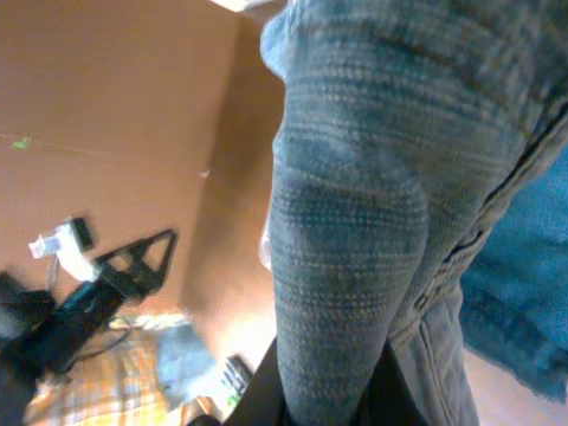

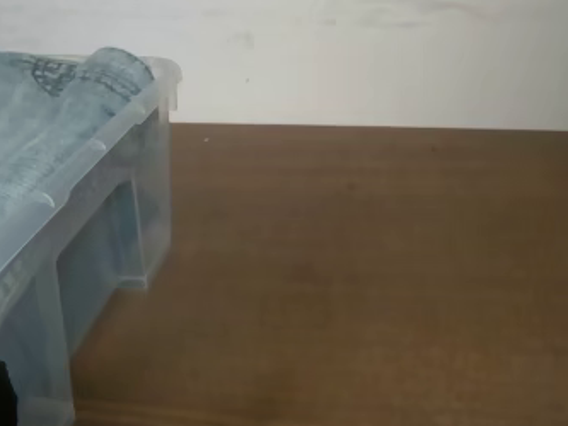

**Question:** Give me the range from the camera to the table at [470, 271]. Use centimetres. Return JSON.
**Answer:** {"estimate_cm": 40.3}

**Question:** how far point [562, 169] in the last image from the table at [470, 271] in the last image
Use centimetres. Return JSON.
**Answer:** {"estimate_cm": 20.6}

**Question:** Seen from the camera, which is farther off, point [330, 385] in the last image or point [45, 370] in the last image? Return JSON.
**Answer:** {"estimate": "point [330, 385] in the last image"}

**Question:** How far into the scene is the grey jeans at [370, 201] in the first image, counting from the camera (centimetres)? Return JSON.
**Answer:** {"estimate_cm": 5.9}

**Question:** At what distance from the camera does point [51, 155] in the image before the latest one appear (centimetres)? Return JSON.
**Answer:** {"estimate_cm": 85.6}

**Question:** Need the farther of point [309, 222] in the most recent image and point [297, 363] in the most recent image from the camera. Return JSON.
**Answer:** {"estimate": "point [309, 222] in the most recent image"}

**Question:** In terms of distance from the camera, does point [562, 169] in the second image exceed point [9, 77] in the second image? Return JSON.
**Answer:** {"estimate": true}

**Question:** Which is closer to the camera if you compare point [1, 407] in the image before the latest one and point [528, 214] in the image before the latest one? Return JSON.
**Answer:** {"estimate": "point [528, 214] in the image before the latest one"}

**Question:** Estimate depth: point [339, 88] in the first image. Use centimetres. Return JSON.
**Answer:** {"estimate_cm": 6.2}

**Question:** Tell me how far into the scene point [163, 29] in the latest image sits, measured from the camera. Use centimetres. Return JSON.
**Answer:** {"estimate_cm": 58.1}

